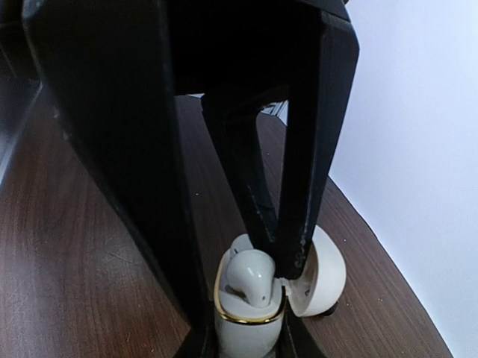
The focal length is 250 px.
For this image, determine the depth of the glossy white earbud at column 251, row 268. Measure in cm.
Looks like 7.2 cm.
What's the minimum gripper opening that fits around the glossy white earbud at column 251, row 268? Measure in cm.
The glossy white earbud at column 251, row 268: about 1.4 cm.
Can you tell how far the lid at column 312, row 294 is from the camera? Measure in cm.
About 6.4 cm from the camera.
